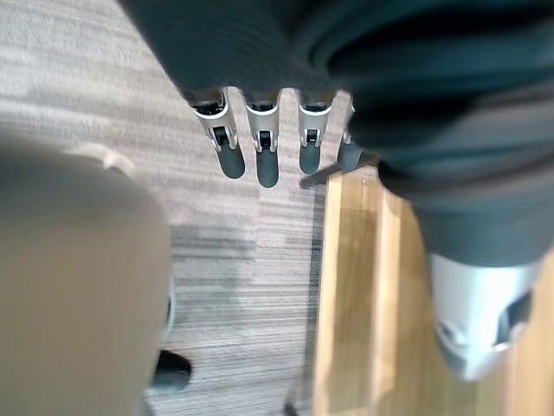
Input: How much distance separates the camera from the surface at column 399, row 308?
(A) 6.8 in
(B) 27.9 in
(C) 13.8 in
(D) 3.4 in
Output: (C) 13.8 in
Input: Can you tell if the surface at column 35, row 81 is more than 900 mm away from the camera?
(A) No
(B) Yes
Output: (A) No
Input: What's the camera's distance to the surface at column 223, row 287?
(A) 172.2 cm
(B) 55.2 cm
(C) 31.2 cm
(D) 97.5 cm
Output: (B) 55.2 cm
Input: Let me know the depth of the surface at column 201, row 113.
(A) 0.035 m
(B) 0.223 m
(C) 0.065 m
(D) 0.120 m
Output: (D) 0.120 m
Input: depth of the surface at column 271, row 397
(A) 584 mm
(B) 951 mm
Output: (A) 584 mm
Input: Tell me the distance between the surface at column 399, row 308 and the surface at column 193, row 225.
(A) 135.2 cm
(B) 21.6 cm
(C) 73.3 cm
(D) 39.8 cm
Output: (D) 39.8 cm
